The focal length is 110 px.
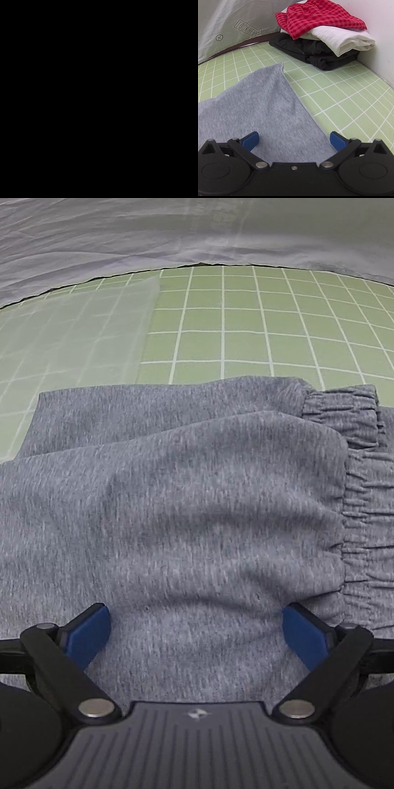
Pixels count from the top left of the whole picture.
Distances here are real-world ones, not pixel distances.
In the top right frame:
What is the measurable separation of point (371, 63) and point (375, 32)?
4.71 inches

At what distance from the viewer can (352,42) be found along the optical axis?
209 mm

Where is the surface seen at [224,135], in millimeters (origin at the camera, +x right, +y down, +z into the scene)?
(-108, 55, 138)

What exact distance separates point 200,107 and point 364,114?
12.53 inches

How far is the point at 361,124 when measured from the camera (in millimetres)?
173

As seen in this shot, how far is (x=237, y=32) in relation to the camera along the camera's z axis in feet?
1.110

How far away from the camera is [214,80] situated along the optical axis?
0.249 m

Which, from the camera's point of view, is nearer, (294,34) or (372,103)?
(372,103)

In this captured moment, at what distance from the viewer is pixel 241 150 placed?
0.065m

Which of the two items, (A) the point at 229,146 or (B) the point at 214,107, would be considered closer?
(A) the point at 229,146

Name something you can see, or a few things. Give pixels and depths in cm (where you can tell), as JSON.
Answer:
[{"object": "red checked cloth", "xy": [315, 17], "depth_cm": 22.8}, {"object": "white wall", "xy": [391, 37]}, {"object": "pale grey printed sheet", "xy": [210, 27]}]

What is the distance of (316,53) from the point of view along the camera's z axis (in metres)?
0.259

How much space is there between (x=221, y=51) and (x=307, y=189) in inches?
20.14

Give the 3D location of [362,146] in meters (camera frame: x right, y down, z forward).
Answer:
(0.054, 0.039, 0.073)

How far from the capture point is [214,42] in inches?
12.21

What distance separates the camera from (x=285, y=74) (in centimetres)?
26.3

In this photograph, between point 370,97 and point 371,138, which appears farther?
point 370,97

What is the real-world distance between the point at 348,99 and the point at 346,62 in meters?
0.168
